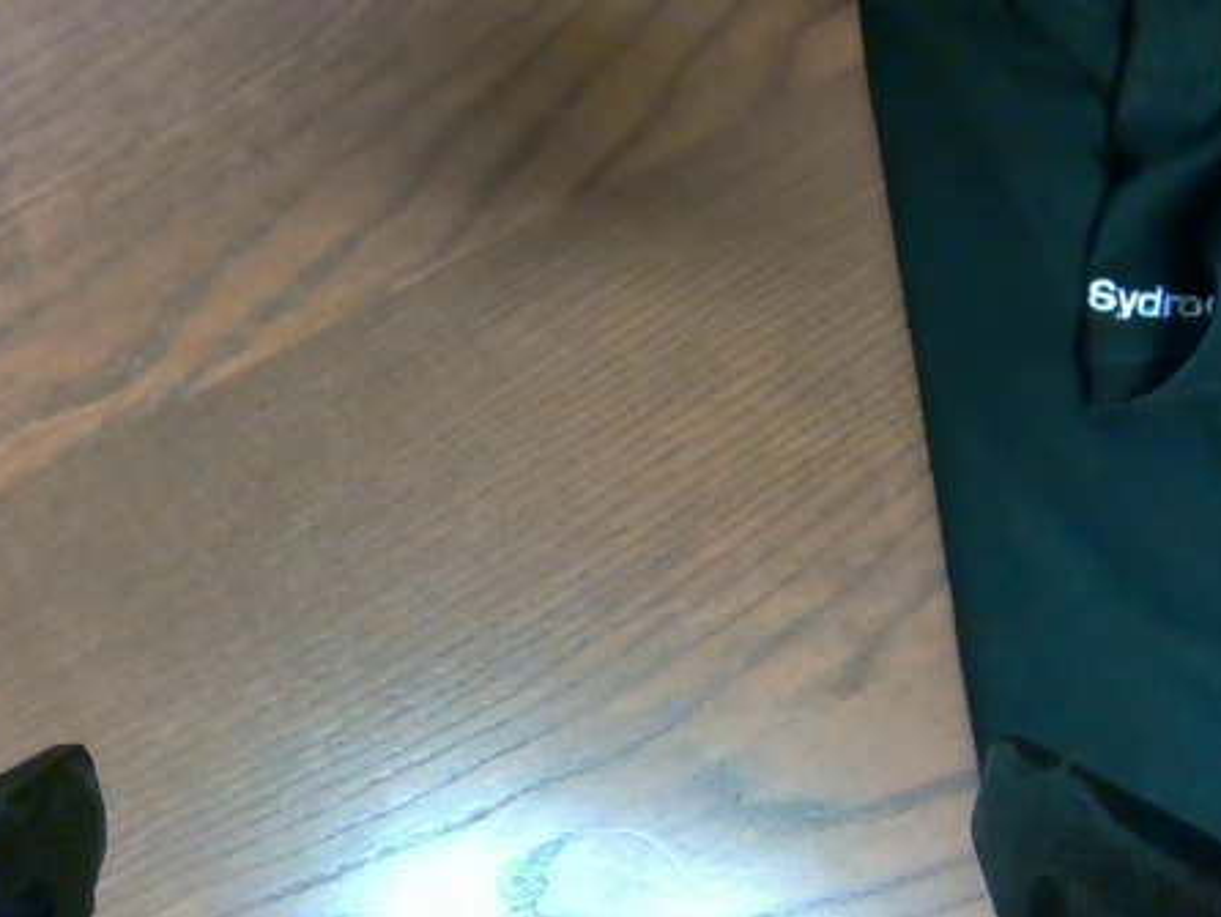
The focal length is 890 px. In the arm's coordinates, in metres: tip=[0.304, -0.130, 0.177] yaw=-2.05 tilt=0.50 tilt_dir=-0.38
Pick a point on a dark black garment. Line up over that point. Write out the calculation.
Dark black garment: at (1151, 168)
Going straight down, the gripper lands at: (565, 641)
Gap right in the image ≈ 0.172 m
Gap up in the image ≈ 0.141 m
Image right, in the arm's axes = (cos(yaw), sin(yaw)) = (cos(-2.05), sin(-2.05)) = (-0.461, -0.887)
Image up, in the arm's axes = (-sin(yaw), cos(yaw)) = (0.887, -0.461)
Move = gap right × image right + gap up × image up = 0.172 × (-0.461, -0.887) + 0.141 × (0.887, -0.461) = (0.046, -0.218) m
Goal = tip + move = (0.304, -0.130) + (0.046, -0.218) = (0.350, -0.348) m
Length of the move = √(0.046² + (-0.218)²) = 0.223 m
Lined up before moving (within 0.02 m)? 0.223 ≥ 0.02, so no
